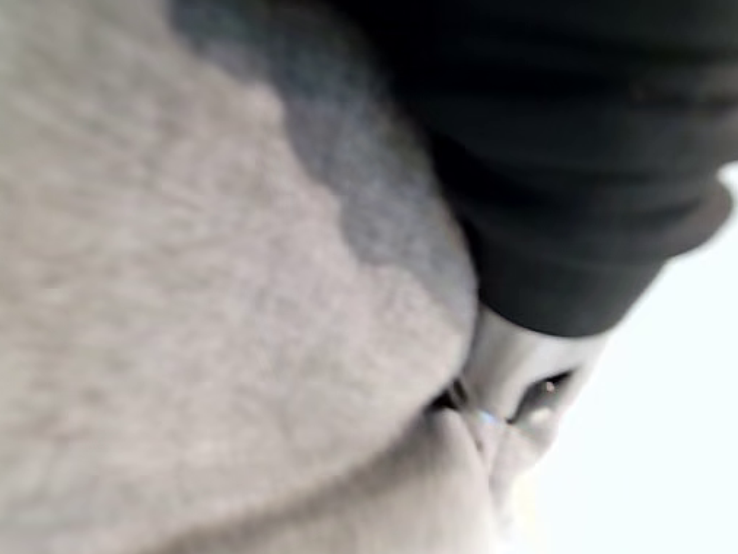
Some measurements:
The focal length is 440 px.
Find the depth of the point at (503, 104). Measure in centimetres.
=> Around 6.0cm
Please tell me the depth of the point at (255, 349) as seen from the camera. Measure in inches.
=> Around 2.4in
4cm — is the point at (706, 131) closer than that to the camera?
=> No
